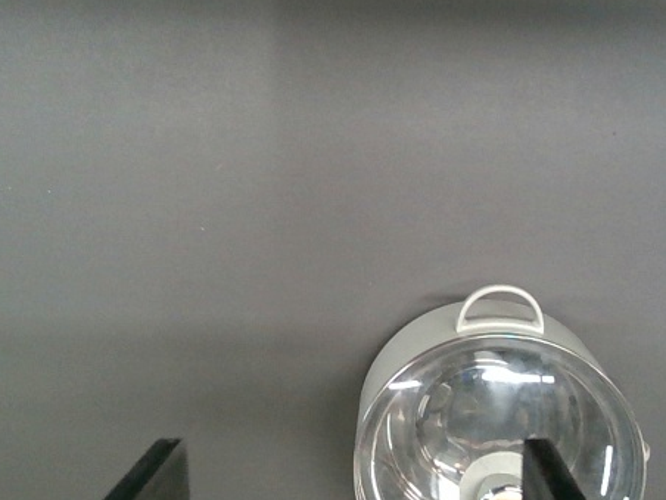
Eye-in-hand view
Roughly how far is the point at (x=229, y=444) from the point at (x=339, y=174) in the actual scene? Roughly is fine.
approximately 12 inches
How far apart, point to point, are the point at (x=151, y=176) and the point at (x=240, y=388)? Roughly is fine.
approximately 9 inches
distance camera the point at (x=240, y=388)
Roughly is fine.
approximately 24 inches
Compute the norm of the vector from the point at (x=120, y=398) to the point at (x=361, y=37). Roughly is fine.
approximately 18 inches
